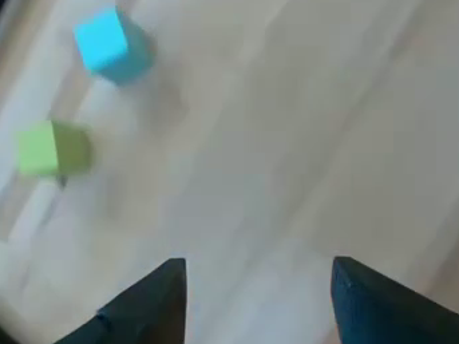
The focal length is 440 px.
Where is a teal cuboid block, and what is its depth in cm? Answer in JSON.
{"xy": [113, 42], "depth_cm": 24.6}
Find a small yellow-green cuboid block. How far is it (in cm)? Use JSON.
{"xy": [54, 146], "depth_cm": 25.9}
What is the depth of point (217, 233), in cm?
25.7
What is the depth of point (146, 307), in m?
0.077
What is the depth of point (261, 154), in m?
0.249
